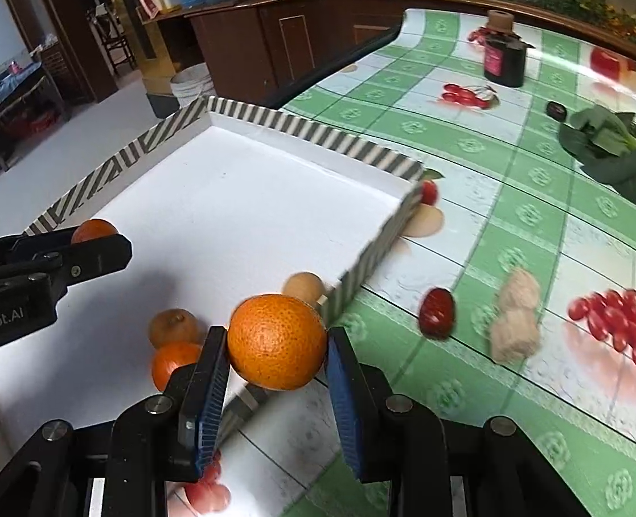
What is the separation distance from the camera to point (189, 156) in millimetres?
299

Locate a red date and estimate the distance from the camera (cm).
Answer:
[437, 312], 17.3 cm

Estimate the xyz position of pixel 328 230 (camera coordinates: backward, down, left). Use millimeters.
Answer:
(-233, -19, -7)

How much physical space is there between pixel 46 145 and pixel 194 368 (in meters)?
3.58

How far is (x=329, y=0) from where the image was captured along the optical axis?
108.2 cm

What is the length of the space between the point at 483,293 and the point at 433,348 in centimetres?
4.8

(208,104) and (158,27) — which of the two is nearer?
(208,104)

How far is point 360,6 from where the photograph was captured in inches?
41.49

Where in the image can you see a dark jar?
[504,58]

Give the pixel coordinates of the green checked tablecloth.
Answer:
[581,414]

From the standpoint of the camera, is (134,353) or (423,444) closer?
(423,444)

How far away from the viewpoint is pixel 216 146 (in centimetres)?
30.4

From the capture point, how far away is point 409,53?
1.450 ft

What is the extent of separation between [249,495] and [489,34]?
0.50m

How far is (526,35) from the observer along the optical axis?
36.7 cm

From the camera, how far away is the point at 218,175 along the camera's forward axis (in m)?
0.28

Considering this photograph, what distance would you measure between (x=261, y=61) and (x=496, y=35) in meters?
1.21

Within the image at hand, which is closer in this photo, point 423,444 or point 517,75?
point 423,444

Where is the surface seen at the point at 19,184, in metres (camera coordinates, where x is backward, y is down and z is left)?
(-2.068, -0.613, 2.436)

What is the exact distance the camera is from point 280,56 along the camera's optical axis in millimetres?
1288
